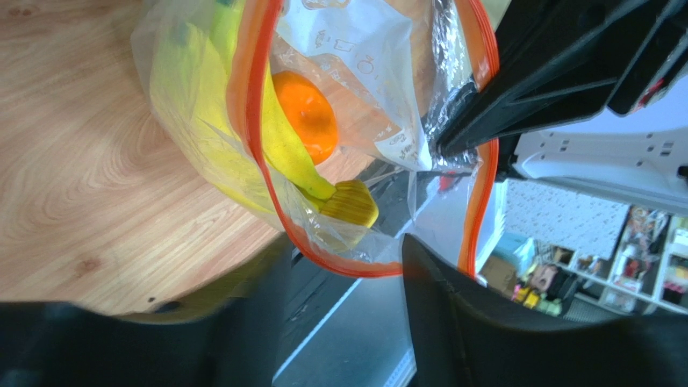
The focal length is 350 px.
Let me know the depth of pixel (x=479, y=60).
roughly 15.2 cm
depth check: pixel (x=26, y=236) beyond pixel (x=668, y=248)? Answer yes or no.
no
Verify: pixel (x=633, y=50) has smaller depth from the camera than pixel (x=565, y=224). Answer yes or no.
yes
